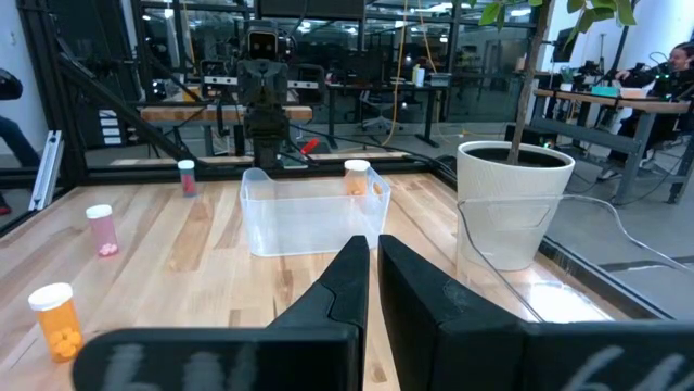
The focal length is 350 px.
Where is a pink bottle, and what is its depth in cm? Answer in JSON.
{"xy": [100, 213], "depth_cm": 42.5}
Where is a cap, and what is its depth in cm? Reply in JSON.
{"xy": [360, 166], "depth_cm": 56.7}
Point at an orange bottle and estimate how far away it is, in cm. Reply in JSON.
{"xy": [51, 303], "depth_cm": 26.8}
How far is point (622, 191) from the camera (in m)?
2.904
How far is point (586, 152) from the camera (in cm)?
351.8
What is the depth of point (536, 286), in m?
0.404
